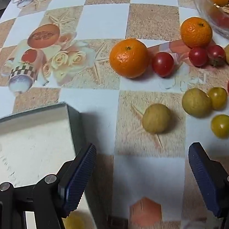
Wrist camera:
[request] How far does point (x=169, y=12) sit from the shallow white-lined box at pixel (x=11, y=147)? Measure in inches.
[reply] 10.1 inches.
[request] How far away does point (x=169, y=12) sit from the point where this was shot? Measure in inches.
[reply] 7.2 inches.
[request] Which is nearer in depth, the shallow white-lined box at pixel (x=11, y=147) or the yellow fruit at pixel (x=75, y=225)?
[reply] The yellow fruit.
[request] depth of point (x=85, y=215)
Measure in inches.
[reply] 5.7 inches.
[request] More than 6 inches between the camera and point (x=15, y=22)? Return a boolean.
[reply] True
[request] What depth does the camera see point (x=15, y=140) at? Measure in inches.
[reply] 6.8 inches.
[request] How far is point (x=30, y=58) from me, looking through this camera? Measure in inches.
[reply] 7.8 inches.
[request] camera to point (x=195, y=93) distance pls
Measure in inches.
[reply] 5.3 inches.
